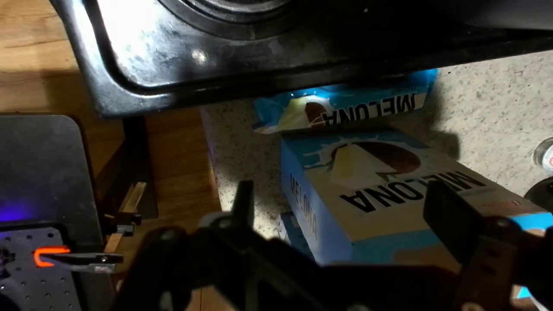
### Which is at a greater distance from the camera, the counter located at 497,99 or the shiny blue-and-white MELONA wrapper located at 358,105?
counter

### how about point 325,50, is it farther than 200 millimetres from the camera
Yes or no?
Yes.

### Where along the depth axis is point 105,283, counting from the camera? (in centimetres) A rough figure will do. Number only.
50

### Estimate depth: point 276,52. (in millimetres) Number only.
288

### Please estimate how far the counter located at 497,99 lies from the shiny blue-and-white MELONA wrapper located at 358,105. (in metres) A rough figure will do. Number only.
0.21

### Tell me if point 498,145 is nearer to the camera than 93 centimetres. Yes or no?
Yes.

